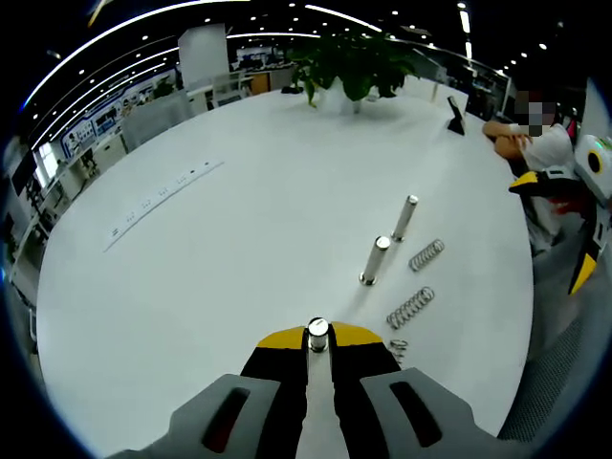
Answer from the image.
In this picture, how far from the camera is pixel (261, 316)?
Looks like 6.7 in.
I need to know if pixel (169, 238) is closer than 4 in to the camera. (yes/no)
no
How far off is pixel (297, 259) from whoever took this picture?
It's about 8.3 in away.
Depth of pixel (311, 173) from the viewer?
12.5 in, roughly.
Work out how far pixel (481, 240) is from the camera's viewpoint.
About 8.7 in.
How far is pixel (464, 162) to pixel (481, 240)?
They're about 11.0 in apart.
